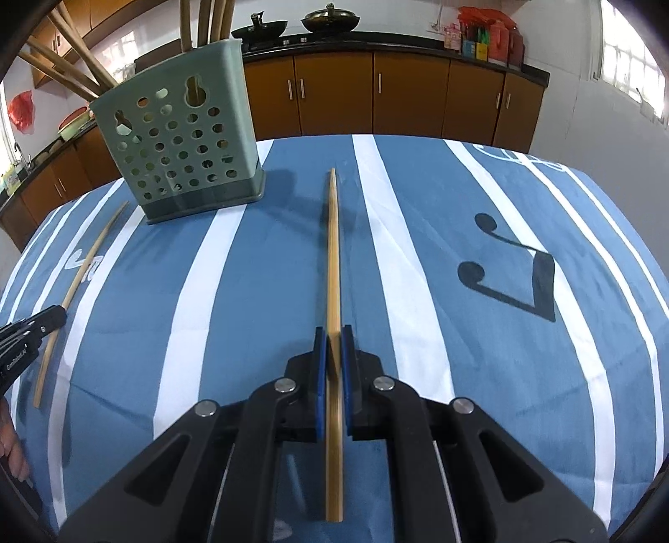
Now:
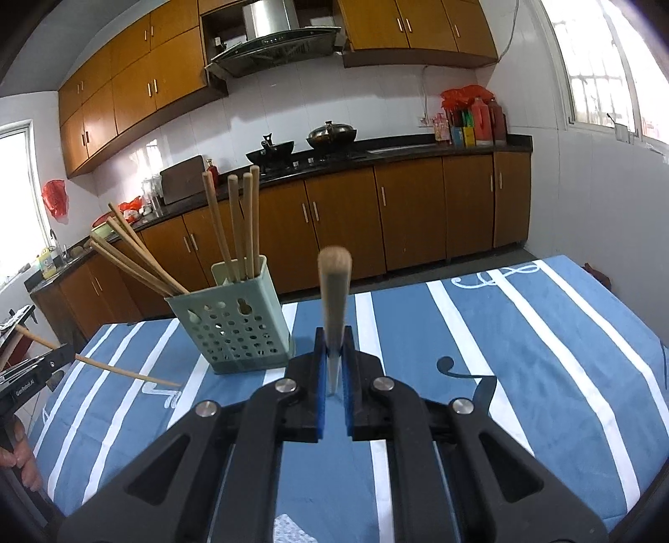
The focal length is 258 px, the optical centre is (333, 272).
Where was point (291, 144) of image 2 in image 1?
[283, 24]
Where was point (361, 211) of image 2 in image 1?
[352, 95]
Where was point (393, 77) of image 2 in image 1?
out of view
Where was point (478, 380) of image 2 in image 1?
[532, 253]
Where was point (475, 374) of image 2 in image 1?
[527, 245]
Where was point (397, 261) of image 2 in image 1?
hidden
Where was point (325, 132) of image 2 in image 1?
[324, 14]
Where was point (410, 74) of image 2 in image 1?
out of view
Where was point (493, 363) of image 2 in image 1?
[543, 239]
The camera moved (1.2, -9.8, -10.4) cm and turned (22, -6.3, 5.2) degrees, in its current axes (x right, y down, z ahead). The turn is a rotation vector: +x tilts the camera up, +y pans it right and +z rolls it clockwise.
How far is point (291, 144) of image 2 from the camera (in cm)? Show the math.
Same point in image 1: (283, 24)
Lens distortion: too large to triangulate
Depth ≈ 141.9 cm
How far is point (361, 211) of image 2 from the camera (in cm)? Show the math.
Same point in image 1: (352, 95)
Lens distortion: too large to triangulate
Depth ≈ 139.6 cm
